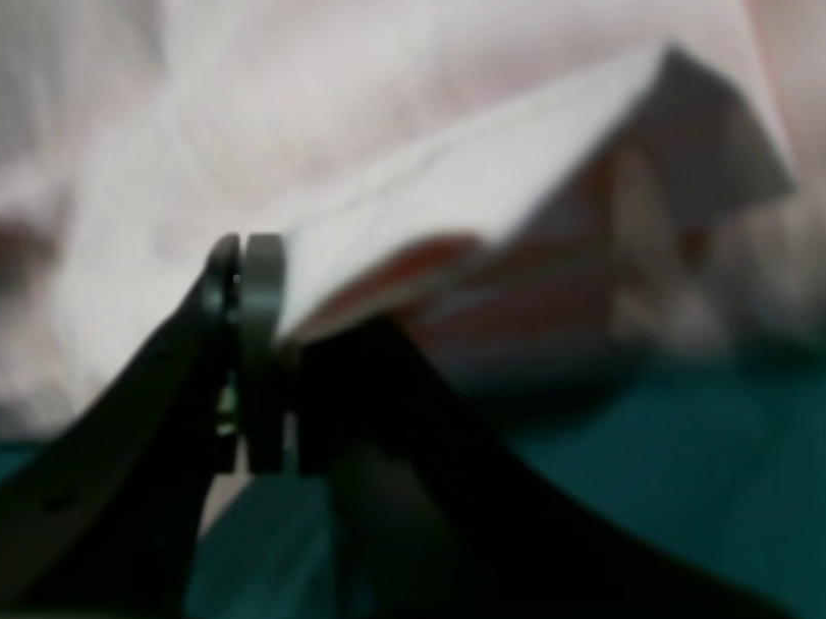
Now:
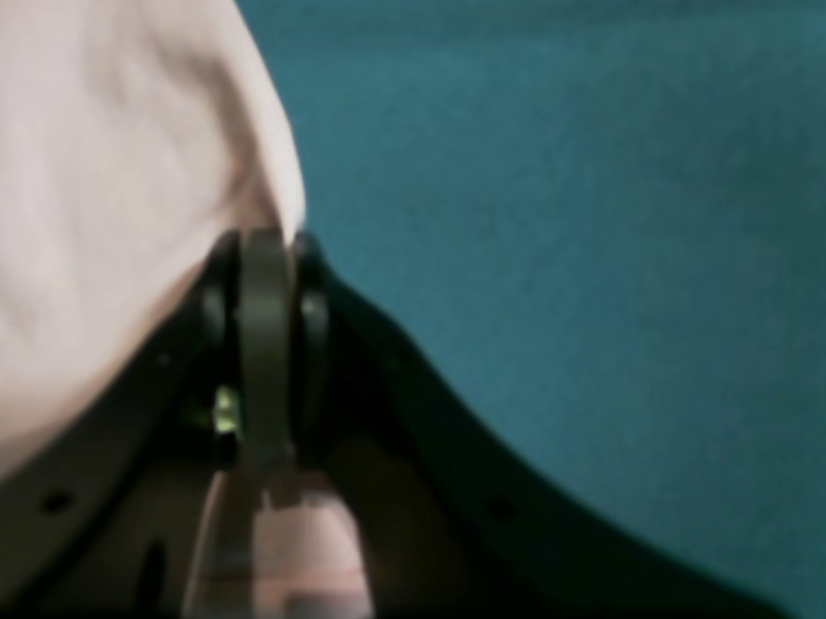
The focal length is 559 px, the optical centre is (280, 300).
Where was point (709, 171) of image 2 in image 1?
out of view
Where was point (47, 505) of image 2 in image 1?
on the gripper
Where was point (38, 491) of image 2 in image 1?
on the gripper
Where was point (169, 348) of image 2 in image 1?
on the gripper
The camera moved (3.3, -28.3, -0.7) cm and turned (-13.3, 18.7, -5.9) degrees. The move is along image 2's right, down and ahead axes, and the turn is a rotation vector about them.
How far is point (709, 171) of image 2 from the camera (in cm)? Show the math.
Match in image 1: out of view, so can't triangulate
Estimated depth ~ 13.5 cm
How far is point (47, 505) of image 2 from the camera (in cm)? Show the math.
Match in image 1: it moves with the camera, so can't triangulate
Estimated depth ~ 5.9 cm
